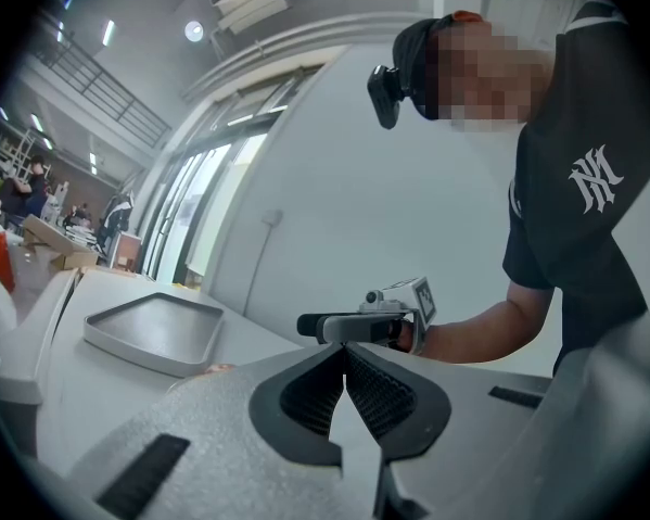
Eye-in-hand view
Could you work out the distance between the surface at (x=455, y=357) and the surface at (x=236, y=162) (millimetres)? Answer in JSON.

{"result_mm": 2142}

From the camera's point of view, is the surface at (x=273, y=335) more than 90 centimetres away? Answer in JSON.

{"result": false}

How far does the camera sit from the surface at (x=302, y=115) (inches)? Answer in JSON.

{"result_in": 38.7}

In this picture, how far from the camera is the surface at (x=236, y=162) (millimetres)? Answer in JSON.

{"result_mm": 1510}

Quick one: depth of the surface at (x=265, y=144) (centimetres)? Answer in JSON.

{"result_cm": 97.7}

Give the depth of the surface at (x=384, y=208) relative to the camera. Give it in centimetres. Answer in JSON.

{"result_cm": 68.6}

